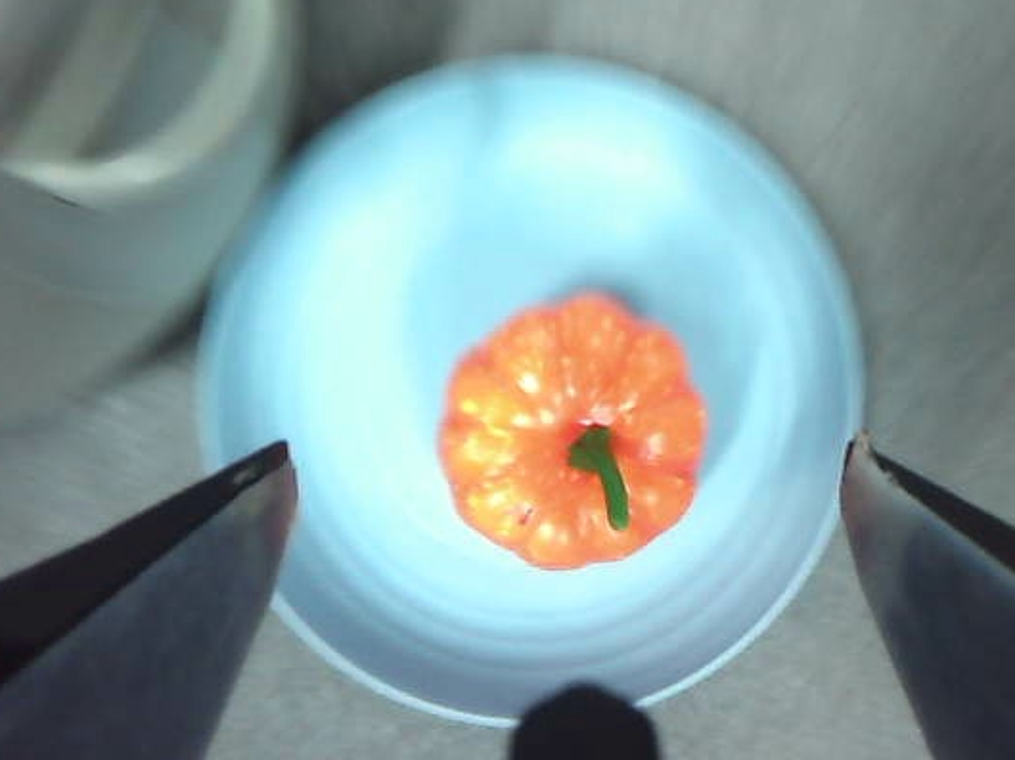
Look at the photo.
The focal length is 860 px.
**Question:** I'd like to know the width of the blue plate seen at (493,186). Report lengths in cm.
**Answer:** Around 20.2 centimeters.

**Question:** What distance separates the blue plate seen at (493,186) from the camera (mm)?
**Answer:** Around 296 millimeters.

